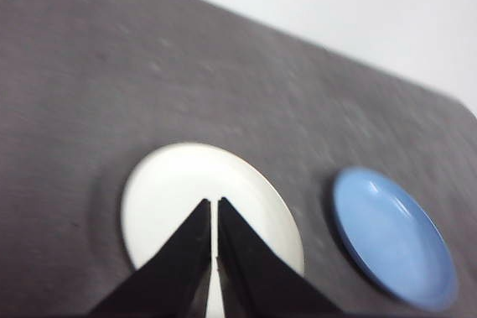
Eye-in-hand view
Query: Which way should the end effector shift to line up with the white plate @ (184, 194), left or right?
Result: Left.
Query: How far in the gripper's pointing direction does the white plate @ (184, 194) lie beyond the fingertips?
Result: About 0.259 m.
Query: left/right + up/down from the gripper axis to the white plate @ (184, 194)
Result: Left: 0.034 m, down: 0.155 m.
